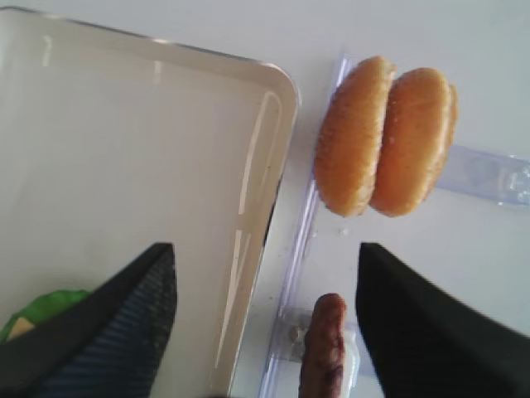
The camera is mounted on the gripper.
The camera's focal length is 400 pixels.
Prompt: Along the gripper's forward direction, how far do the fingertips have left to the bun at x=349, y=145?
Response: 0.091 m

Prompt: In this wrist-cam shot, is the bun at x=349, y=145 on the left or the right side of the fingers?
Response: right

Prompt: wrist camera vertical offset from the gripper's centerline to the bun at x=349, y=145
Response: 0.013 m up

